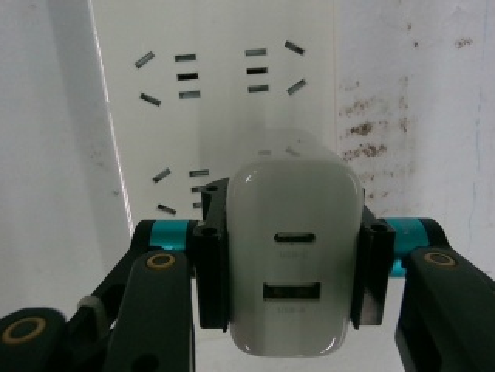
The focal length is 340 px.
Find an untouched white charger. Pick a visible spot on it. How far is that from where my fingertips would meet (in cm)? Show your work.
Where the fingertips would meet: at (270, 205), depth ≈ 11.2 cm
Untouched white charger: at (296, 189), depth ≈ 7.5 cm
Forward = object depth - fingertip depth = 7.5 - 11.2 = -3.7 cm
Right of the fingertips ≈ 0.3 cm
Down from the fingertips ≈ -0.6 cm
Straight-line distance = √(forward² + right² + down²) = √((-3.7)² + 0.3² + (-0.6)²) = 3.8 cm
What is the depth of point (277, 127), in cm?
12.9
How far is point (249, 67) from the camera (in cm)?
12.2
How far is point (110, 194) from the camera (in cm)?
15.8
